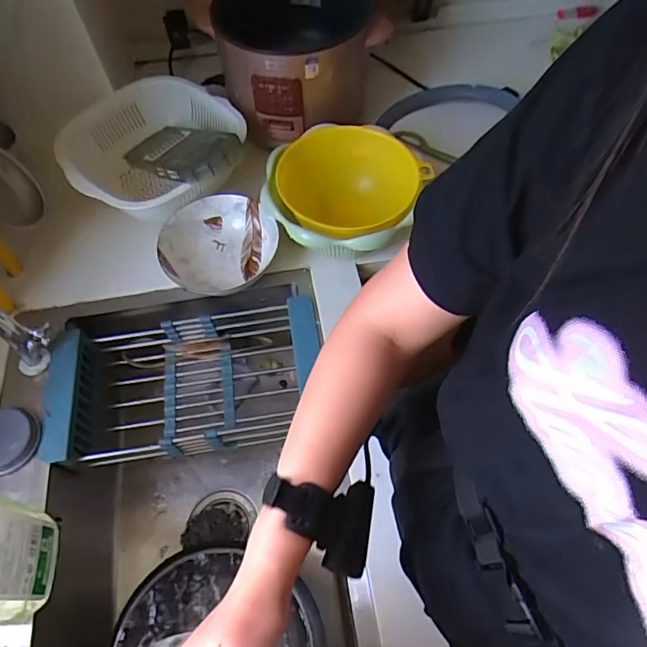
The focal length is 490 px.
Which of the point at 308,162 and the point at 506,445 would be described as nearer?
the point at 506,445

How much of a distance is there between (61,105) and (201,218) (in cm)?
28.8

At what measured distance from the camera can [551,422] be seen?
0.853 feet

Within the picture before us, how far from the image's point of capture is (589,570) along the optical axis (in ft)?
0.880

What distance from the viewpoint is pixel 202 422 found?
0.730m

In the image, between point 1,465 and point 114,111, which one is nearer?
point 1,465

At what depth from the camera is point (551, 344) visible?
254 mm

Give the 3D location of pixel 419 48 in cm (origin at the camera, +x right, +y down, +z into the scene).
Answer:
(21.6, -61.7, 109.4)

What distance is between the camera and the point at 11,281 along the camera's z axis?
75.3 cm

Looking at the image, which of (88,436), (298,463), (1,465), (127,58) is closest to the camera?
(298,463)

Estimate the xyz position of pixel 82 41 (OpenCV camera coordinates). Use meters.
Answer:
(-0.334, -0.391, 0.672)

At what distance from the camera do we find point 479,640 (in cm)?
39.0

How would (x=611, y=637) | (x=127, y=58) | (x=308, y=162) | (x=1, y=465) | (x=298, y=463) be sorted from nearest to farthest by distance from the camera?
(x=611, y=637), (x=298, y=463), (x=1, y=465), (x=308, y=162), (x=127, y=58)

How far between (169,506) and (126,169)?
22.06 inches

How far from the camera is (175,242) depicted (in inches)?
28.98

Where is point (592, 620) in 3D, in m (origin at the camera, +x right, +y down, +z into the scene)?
(0.151, 0.166, 0.277)

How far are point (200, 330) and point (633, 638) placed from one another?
63.2 centimetres

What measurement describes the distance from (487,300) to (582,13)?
118.7 cm

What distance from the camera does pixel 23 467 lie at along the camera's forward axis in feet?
2.041

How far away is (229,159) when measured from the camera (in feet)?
2.286

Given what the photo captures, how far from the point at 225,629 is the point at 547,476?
0.233 m

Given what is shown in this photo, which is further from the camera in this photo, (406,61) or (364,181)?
(406,61)

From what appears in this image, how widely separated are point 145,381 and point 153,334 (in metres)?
0.073
